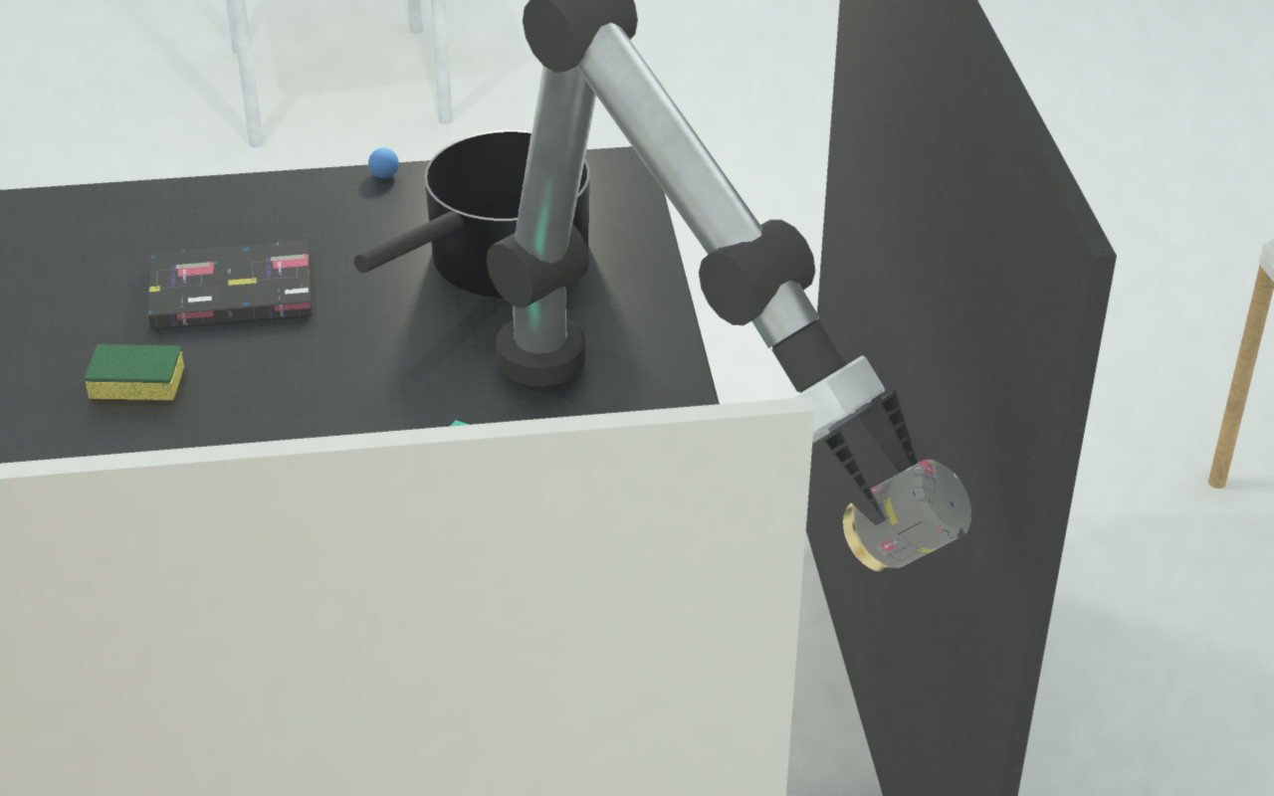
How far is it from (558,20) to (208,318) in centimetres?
67.4

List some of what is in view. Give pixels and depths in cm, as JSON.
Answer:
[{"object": "sponge", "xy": [134, 372], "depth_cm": 232.2}, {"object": "jar", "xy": [911, 516], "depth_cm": 195.7}]

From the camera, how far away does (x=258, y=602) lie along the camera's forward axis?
1.883 meters

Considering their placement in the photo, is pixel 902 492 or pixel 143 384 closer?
pixel 902 492

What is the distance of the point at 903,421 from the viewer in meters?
2.054

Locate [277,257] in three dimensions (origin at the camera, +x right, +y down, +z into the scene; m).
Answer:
(-0.440, -0.172, 2.519)

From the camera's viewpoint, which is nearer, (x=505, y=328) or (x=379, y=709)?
(x=379, y=709)

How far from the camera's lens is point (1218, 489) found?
10.815 ft

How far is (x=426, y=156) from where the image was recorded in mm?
4054

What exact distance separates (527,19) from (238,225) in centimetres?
70.8

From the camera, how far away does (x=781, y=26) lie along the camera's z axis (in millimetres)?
4464

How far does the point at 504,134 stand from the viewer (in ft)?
8.423

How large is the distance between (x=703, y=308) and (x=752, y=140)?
1.880ft

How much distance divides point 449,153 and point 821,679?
3.171ft

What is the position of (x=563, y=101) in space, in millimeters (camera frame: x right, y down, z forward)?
(-74, -300, 2089)

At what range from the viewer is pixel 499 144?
257.5 cm

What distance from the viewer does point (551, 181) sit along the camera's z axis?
2.170 m

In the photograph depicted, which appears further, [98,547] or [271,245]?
[271,245]
